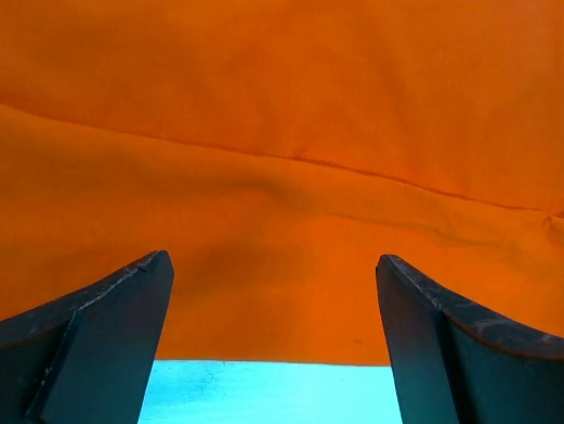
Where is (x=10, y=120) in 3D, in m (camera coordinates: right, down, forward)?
(-0.102, -0.034, 0.160)

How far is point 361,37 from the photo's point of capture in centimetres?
20.5

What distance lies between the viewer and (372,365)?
233 mm

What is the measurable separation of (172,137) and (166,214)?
33 millimetres

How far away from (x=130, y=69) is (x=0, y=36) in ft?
0.151

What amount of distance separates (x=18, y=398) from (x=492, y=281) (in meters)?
0.254

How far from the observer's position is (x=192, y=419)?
0.202 metres

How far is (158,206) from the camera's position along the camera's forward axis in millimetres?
180

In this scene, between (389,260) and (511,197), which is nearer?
(389,260)

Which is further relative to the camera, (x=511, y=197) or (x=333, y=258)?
(x=511, y=197)

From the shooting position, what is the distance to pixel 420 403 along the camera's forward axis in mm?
101

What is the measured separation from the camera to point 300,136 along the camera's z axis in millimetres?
199

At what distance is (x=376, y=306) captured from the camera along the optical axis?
228 mm

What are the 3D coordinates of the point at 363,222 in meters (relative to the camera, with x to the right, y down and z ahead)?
(0.042, 0.006, 0.219)

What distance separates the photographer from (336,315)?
0.220 meters

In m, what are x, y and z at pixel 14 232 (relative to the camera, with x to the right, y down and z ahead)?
(-0.102, 0.008, 0.162)

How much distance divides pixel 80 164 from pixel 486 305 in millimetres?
235

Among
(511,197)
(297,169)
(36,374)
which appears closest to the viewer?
(36,374)

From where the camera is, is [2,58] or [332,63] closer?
[2,58]

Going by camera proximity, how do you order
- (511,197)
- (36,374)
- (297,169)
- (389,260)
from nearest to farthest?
(36,374), (389,260), (297,169), (511,197)

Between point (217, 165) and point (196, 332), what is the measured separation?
0.076 m

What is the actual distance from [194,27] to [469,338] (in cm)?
16.1

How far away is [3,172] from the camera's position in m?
0.159
